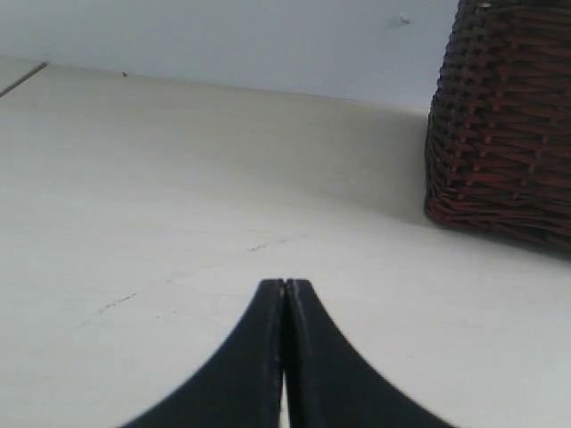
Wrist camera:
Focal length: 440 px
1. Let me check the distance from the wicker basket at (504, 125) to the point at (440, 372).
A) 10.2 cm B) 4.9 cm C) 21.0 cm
C
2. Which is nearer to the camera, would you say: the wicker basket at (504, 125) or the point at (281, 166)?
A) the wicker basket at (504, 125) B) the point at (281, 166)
A
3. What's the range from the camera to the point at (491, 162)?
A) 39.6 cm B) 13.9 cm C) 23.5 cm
A
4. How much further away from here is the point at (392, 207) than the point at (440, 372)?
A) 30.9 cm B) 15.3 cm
B
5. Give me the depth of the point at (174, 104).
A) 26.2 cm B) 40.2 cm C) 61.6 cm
C
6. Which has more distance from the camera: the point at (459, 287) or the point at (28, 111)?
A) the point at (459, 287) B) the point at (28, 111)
B
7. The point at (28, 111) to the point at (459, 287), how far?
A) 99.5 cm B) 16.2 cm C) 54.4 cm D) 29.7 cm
C
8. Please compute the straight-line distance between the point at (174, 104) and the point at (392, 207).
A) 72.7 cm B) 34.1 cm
B
